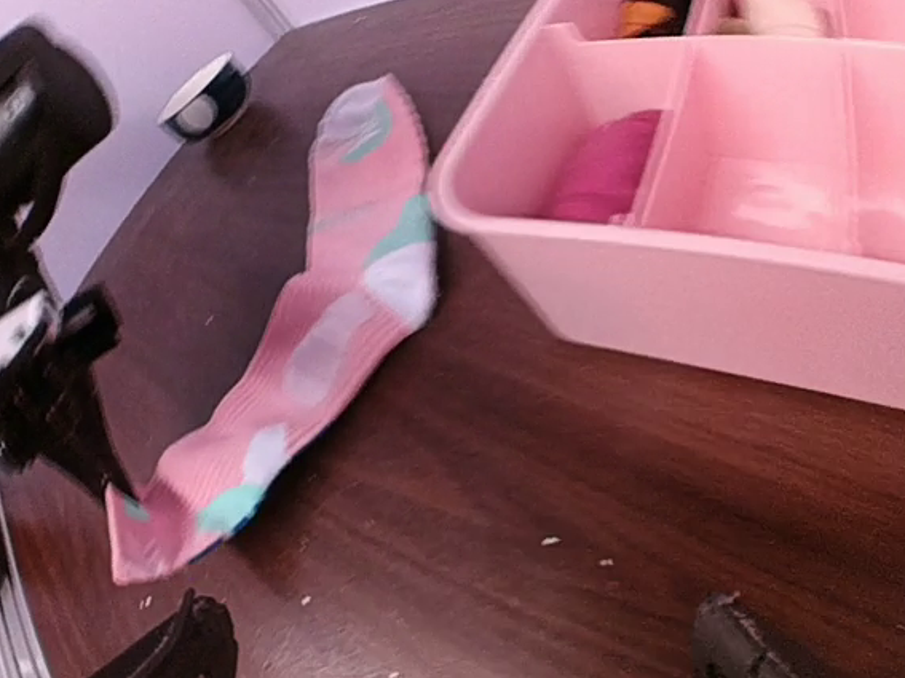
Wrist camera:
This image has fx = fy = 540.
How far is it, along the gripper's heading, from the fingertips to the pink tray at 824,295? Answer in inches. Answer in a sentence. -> The forward distance from the fingertips along the gripper's pointing direction to the pink tray at 824,295 is 1.5 inches.
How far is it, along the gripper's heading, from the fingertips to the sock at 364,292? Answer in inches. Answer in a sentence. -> The forward distance from the fingertips along the gripper's pointing direction to the sock at 364,292 is 7.8 inches.
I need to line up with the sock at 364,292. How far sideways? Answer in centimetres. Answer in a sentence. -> To be in line with the sock at 364,292, the fingertips should slide 4.6 centimetres left.
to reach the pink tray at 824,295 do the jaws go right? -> yes
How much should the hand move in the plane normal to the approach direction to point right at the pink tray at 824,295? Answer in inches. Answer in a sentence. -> To line the gripper up with the pink tray at 824,295 in its own frame, it should move 3.3 inches right and 2.2 inches up.
